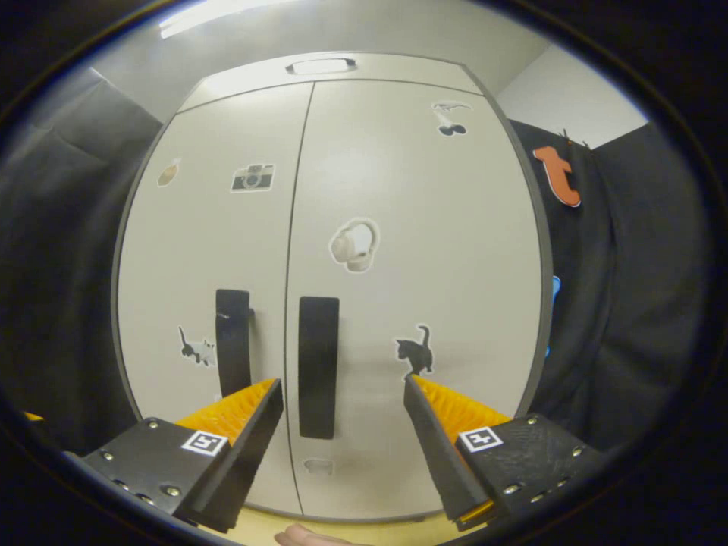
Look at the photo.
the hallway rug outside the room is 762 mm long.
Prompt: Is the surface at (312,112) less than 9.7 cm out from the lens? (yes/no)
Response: no

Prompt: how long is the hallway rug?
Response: the hallway rug is 762 mm long.

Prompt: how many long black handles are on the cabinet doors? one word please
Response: two

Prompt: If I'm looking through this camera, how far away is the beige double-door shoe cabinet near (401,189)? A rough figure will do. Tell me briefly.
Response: 20 cm from the camera.

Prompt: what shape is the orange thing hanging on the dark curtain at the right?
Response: a lowercase letter t

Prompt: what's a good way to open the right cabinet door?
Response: grip its black handle and pull gently

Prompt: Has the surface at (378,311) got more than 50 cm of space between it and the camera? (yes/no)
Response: no

